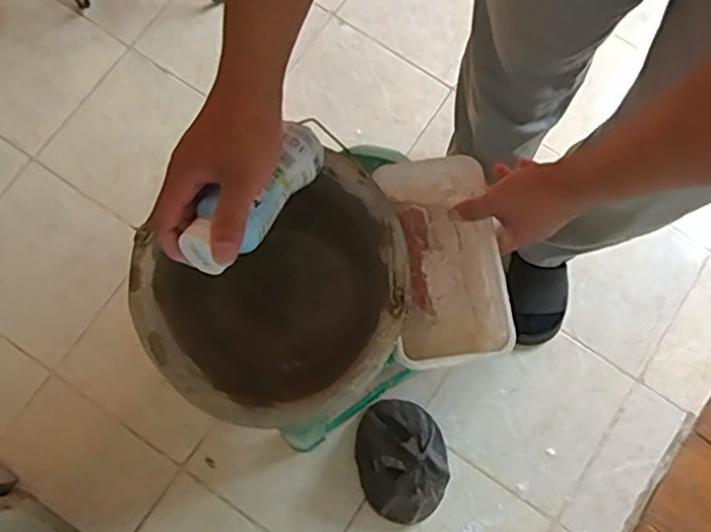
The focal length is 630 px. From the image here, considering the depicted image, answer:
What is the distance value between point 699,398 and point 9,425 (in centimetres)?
130.1

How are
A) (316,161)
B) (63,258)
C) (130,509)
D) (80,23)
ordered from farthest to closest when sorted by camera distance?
(80,23), (63,258), (130,509), (316,161)

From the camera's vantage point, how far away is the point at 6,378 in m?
1.171

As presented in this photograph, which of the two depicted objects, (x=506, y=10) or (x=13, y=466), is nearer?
(x=506, y=10)

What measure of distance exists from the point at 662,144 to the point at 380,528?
89.0 centimetres

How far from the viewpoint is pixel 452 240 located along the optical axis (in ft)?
2.300

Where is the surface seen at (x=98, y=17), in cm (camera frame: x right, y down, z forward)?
(-55.9, -53.9, 136.5)

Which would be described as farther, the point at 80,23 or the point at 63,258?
the point at 80,23

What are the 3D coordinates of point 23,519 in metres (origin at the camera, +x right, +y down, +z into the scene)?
(-0.545, 0.417, 1.034)

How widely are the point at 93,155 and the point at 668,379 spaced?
4.041 ft

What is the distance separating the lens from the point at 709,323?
1235 millimetres

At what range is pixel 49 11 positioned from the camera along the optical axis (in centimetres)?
140.2

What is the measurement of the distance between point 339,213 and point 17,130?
38.77 inches

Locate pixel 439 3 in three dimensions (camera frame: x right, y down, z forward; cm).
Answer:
(18.4, -57.6, 137.9)

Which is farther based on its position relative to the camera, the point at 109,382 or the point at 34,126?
the point at 34,126

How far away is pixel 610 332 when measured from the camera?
4.000 ft

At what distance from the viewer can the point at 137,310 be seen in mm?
558

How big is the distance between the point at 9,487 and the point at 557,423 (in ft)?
3.254

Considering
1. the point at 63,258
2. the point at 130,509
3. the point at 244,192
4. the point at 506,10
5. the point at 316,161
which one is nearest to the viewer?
the point at 244,192

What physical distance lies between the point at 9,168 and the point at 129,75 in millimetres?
313

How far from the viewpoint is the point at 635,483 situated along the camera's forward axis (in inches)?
45.63

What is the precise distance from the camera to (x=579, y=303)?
1205mm

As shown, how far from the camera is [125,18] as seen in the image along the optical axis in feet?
4.515
